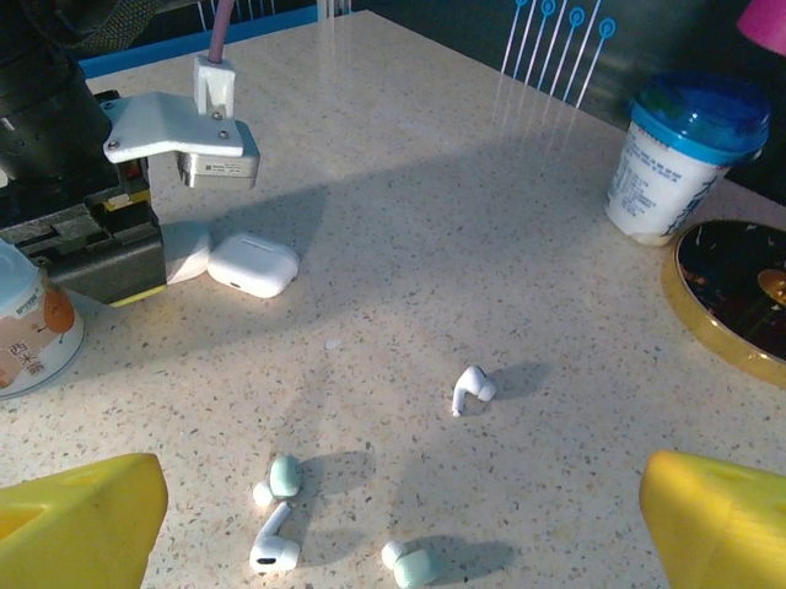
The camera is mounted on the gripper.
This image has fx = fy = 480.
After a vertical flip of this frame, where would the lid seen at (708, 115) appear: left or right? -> Right
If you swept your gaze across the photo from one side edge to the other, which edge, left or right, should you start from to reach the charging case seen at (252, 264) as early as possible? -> Left
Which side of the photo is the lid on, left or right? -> Right
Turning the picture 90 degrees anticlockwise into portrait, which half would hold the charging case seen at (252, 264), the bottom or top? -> Bottom
